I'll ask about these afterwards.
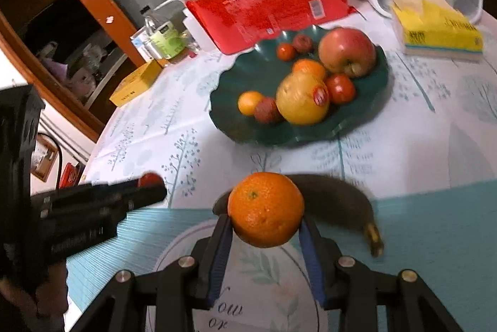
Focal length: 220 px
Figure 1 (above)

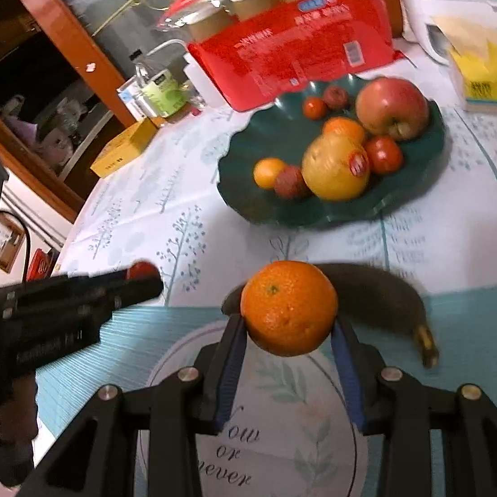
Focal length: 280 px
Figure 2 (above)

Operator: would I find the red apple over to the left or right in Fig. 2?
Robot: Right.
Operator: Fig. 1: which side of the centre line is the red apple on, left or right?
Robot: Right.
